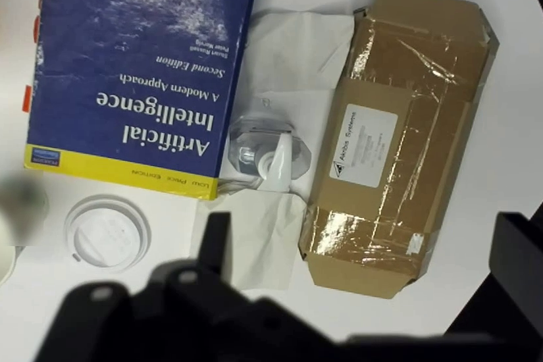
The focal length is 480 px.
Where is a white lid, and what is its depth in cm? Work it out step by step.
Position in the image: (106, 233)
Endpoints: (64, 222), (150, 241)
Size in the image = √((150 − 64)² + (241 − 222)²) = 88 px
True size ≈ 9.2 cm
Depth = focal length × true size / size in the image = 480 × 9.2 / 88 = 50.2 cm
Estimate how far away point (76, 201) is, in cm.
51.6
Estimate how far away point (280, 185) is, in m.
0.375
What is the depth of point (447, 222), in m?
0.583
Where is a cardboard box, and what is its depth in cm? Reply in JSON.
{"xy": [398, 141], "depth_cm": 48.4}
